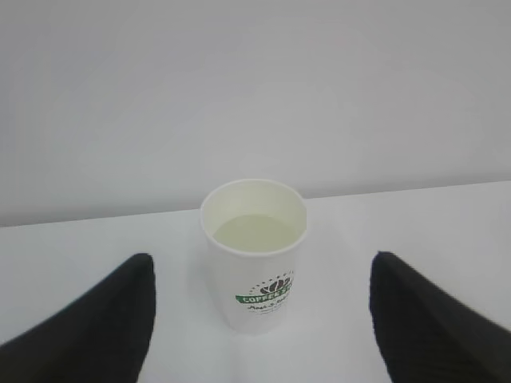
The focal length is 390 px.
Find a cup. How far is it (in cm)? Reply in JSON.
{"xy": [254, 255], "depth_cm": 26.7}
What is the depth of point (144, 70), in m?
0.387
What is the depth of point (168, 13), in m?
0.355
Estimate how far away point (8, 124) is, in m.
0.402
